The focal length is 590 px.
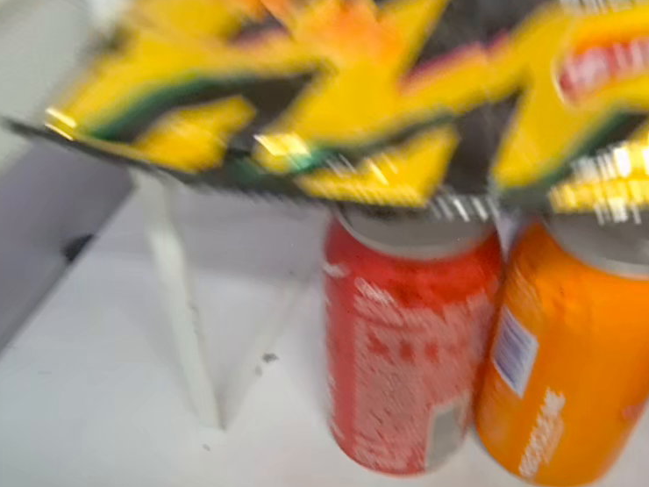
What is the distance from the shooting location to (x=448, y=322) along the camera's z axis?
0.628 feet

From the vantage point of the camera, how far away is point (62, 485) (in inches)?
10.05

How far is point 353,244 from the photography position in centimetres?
19.2

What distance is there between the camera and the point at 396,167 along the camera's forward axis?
11.5cm

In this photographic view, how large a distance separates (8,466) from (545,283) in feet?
0.787

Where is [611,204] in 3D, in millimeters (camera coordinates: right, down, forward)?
(51, -6, 103)

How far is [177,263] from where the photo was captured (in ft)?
0.693

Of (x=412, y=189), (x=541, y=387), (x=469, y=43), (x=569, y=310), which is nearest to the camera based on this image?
(x=412, y=189)

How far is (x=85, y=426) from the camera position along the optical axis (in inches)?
10.97

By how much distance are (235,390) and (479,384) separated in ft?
0.387

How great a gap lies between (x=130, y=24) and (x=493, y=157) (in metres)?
0.090

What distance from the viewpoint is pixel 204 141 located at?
0.392 ft

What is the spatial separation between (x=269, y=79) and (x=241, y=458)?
0.584 feet

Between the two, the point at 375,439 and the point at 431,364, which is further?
the point at 375,439

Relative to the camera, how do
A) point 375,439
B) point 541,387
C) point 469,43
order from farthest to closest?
point 375,439
point 541,387
point 469,43

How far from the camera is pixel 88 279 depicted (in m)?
0.356

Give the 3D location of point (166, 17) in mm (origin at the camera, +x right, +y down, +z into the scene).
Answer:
(-38, -50, 149)

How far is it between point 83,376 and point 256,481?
110 mm

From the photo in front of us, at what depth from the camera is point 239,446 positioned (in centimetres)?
26.6

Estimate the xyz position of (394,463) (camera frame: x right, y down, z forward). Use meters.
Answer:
(0.029, 0.085, 0.236)

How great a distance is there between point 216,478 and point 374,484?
0.226ft

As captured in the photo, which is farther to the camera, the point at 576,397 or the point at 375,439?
the point at 375,439

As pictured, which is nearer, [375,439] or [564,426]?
[564,426]
